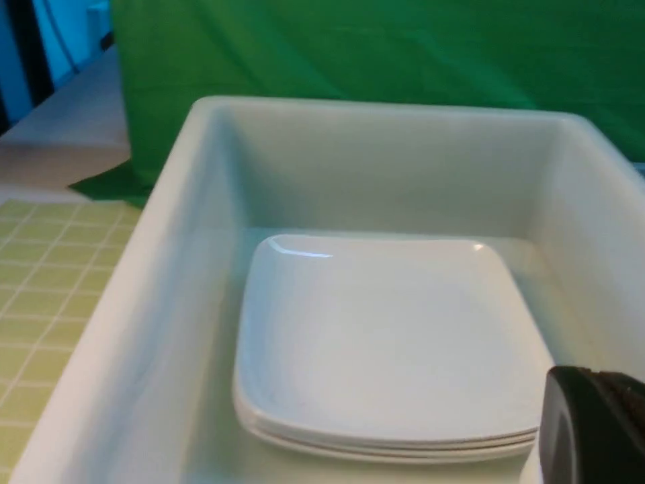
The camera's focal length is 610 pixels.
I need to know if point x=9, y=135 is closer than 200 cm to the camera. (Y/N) Y
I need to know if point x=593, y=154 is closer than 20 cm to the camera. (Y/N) N
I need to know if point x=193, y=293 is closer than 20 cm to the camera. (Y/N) N
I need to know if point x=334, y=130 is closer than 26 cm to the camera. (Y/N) N
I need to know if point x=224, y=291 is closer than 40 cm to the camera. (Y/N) N
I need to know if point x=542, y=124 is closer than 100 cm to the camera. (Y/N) Y
